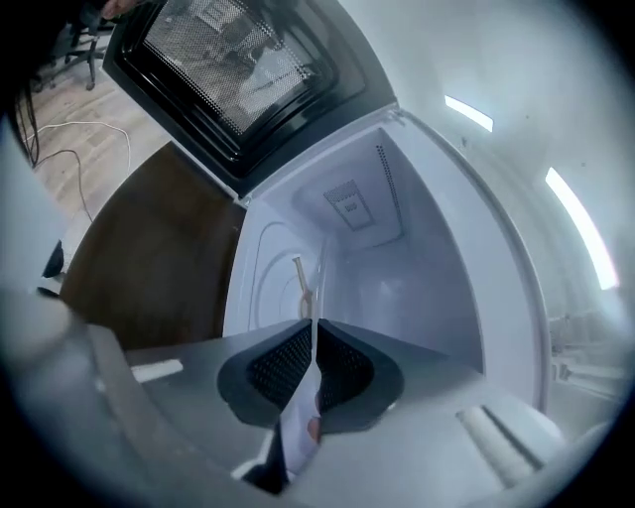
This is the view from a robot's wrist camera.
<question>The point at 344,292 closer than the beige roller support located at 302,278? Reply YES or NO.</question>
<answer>NO.</answer>
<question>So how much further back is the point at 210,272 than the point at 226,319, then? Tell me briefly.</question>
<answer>27 millimetres more distance.</answer>
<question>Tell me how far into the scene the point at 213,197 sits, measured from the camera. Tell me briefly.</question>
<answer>Roughly 182 millimetres.</answer>
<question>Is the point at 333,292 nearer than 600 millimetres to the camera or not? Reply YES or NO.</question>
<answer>YES.</answer>
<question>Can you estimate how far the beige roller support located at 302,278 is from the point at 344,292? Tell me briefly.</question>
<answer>My estimate is 137 millimetres.</answer>
